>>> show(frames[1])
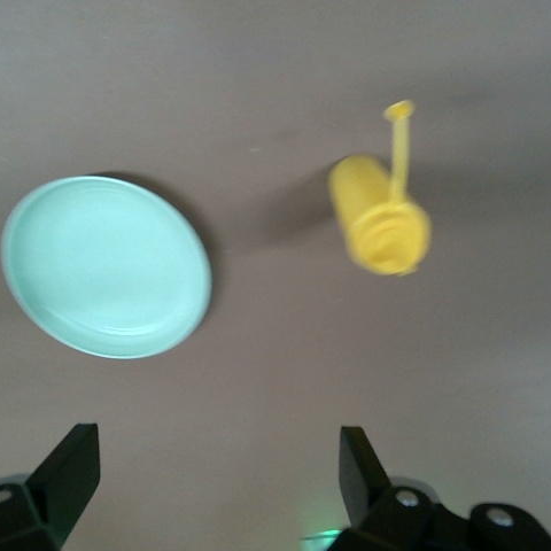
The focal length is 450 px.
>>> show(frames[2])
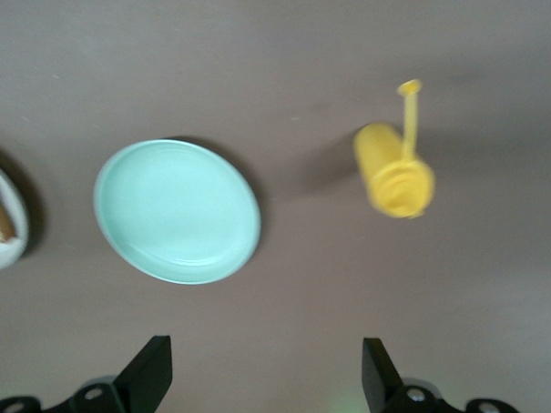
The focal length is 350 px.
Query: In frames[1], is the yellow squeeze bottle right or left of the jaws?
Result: right
